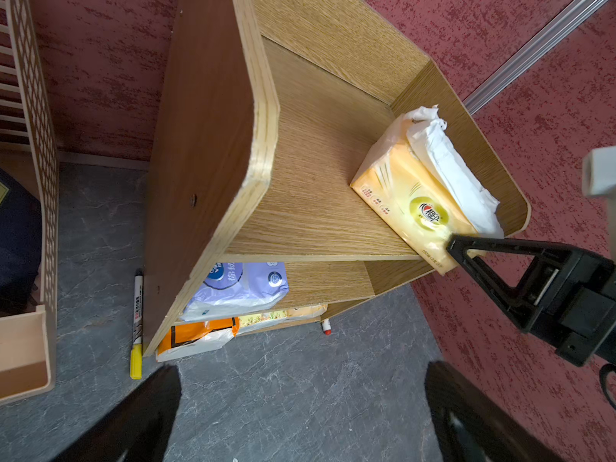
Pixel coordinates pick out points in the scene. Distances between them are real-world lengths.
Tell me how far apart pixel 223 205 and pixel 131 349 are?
1.189ft

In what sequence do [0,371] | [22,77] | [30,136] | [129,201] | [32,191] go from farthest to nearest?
[129,201]
[32,191]
[0,371]
[30,136]
[22,77]

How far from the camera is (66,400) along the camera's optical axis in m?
0.302

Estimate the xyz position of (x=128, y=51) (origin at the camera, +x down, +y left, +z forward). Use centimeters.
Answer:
(-23.1, 24.6, 34.8)

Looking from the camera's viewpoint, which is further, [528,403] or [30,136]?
[528,403]

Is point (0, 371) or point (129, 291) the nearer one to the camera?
point (0, 371)

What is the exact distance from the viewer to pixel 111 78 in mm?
371

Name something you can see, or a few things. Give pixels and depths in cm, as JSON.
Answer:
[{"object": "red-capped marker", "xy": [326, 327], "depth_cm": 53.7}, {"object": "yellow marker", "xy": [136, 355], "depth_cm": 34.7}]

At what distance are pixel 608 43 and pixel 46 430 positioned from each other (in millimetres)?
1076

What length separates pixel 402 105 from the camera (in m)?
0.402

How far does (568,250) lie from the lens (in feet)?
0.620

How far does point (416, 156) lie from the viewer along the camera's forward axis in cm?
22.5

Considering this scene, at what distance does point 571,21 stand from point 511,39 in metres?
0.113

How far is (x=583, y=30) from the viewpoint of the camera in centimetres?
54.8

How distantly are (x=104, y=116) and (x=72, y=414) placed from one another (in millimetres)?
398

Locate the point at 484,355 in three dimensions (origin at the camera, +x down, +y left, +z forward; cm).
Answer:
(31.0, -47.0, 69.9)

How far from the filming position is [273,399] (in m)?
0.429

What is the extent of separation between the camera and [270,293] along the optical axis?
262 mm
